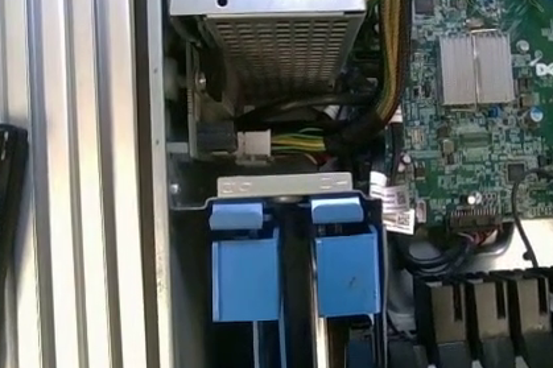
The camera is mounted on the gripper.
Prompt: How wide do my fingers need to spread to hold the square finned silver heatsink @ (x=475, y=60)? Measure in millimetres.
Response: around 42mm

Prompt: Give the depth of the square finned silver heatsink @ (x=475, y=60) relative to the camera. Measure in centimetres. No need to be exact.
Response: around 31cm

